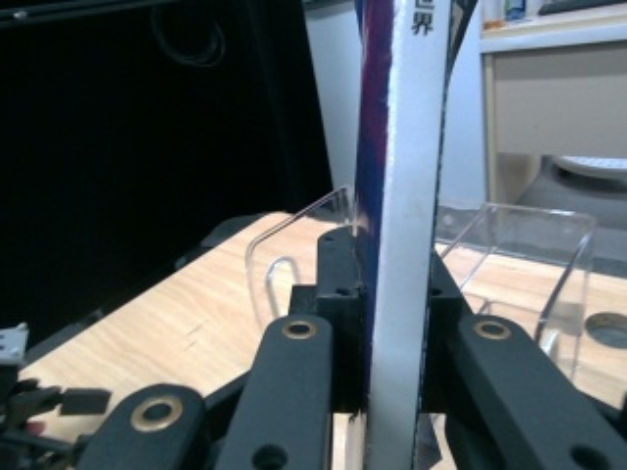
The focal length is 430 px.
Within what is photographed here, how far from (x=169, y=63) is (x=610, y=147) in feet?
4.964

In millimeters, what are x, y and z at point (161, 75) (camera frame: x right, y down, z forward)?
(-536, -566, 1527)

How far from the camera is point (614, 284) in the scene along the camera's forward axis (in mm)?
428

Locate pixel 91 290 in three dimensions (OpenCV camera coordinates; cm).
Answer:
(-77.0, 19.4, 150.9)

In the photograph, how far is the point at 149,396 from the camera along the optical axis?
0.060 meters

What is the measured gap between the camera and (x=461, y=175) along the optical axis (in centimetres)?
170.2

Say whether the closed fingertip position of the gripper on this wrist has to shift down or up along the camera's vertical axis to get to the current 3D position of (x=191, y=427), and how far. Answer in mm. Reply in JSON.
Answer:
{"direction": "down", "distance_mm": 18}

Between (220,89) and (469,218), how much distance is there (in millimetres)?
1541

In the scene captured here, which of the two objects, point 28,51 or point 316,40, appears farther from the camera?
point 316,40

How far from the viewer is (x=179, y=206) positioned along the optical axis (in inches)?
66.90

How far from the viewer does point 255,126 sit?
5.881ft

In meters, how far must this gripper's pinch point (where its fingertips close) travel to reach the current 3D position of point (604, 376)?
0.342

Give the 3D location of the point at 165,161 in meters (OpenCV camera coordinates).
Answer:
(-0.548, -0.274, 1.609)

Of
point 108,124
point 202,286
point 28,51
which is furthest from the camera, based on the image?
point 108,124

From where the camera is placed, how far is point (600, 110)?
1.265m

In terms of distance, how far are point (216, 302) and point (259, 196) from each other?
143.2 centimetres

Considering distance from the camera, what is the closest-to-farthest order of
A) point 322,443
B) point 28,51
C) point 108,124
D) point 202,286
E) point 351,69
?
point 322,443
point 202,286
point 28,51
point 108,124
point 351,69

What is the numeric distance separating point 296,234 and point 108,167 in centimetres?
126.6

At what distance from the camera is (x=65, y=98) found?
1.322 metres

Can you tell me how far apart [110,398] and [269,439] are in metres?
0.477

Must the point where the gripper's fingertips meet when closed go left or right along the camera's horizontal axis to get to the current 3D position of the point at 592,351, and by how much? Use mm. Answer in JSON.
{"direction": "right", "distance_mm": 234}

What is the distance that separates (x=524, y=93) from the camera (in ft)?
4.547

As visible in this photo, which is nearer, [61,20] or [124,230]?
[61,20]

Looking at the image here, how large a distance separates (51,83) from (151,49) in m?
0.350

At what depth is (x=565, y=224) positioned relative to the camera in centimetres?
30.9

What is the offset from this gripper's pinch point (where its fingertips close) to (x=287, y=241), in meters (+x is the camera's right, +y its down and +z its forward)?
(-0.038, 0.000, 0.292)

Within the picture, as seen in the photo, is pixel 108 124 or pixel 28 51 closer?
pixel 28 51
